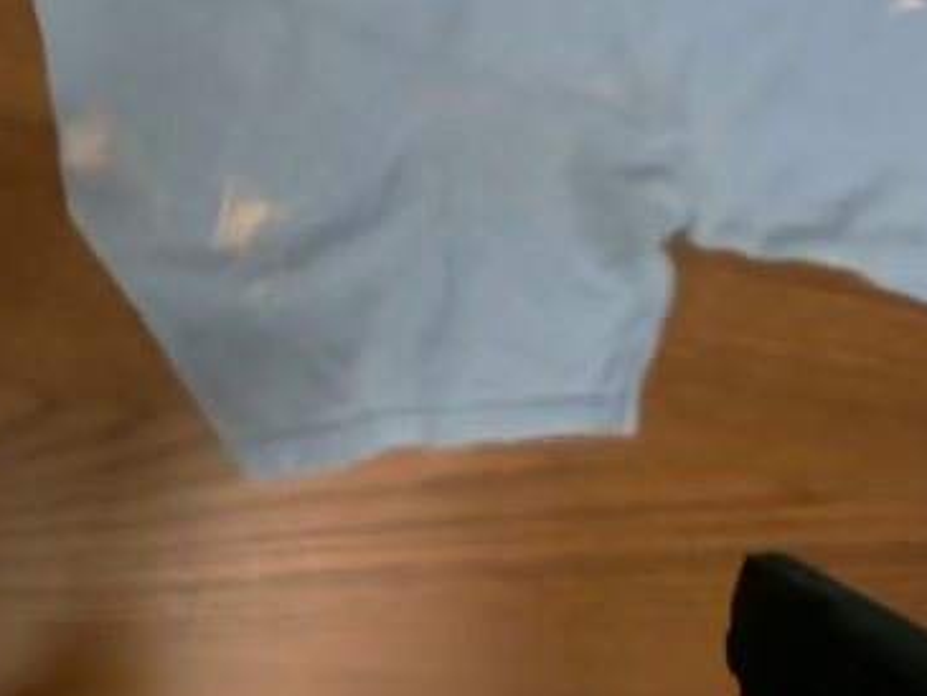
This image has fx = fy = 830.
**Question:** In the direction the gripper is pointing, how far off is the pale blue fabric at (455,57)? A rough figure will do.
**Answer:** About 20 cm

**Question:** Exercise: find the lateral displacement from the fingertips to the pale blue fabric at (455,57). A rough figure will do.
**Answer:** Right by 4 cm

